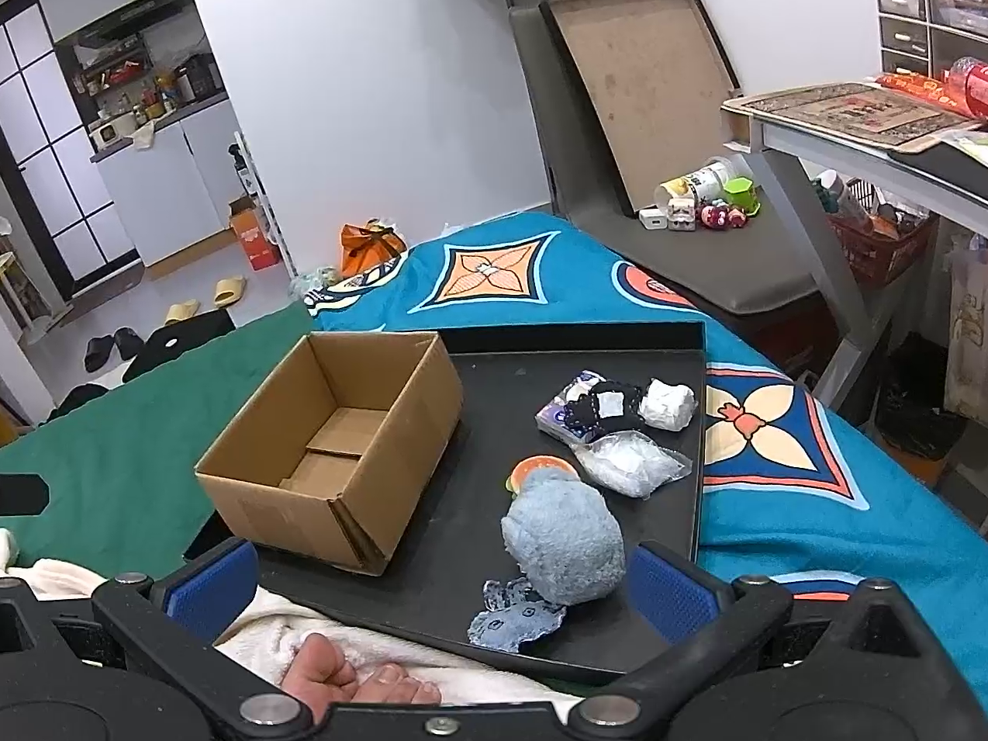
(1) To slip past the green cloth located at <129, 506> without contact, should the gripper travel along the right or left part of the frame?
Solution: Right.
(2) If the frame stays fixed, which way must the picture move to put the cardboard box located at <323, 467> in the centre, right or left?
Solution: Right.
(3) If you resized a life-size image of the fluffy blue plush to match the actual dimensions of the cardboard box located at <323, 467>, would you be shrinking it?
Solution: No.
